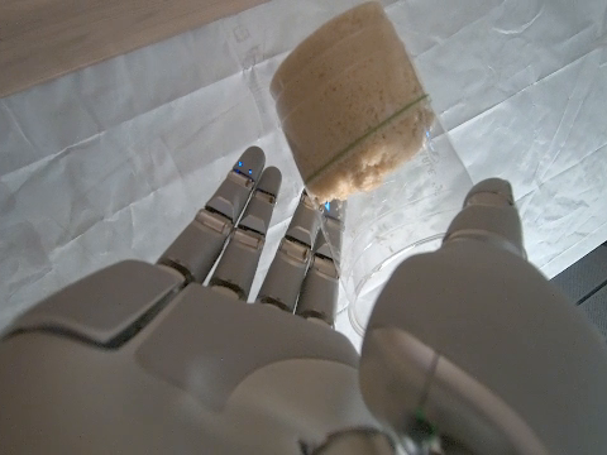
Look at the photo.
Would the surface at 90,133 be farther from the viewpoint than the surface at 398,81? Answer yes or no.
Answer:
yes
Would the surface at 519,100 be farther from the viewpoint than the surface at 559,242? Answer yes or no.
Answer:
no
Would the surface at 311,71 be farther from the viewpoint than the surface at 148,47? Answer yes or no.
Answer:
no
